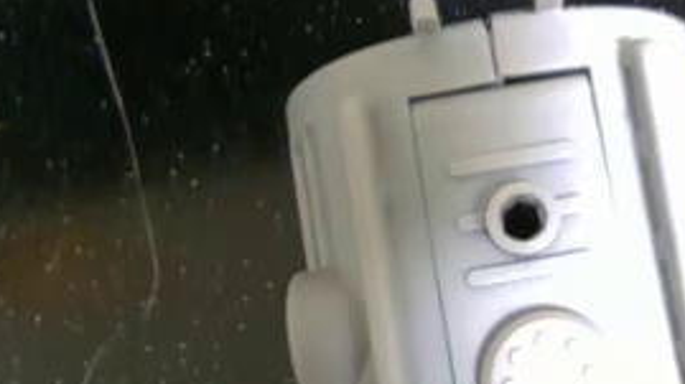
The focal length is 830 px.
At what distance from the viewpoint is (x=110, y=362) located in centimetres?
15.2

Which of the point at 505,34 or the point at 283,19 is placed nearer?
the point at 505,34

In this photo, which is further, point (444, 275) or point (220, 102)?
point (220, 102)

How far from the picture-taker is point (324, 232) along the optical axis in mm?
85

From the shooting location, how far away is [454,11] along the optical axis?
15.6cm

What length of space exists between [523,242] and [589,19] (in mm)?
24

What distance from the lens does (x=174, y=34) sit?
0.165m

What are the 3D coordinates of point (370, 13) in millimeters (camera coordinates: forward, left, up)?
(159, -6, 33)

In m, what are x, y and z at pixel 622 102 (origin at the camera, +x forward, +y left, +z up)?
(0.077, -0.027, 0.009)

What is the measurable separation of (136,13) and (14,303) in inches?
2.27

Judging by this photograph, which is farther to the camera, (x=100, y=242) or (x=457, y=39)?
(x=100, y=242)

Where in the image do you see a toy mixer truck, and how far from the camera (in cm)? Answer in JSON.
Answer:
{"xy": [525, 321], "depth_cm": 7.1}

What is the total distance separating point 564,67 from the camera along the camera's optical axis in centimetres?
7.8

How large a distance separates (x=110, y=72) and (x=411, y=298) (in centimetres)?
10.6

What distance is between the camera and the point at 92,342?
0.503ft

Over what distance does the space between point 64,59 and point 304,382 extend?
10.7cm

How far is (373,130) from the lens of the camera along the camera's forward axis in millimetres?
80

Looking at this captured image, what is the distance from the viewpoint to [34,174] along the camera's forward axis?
163 millimetres
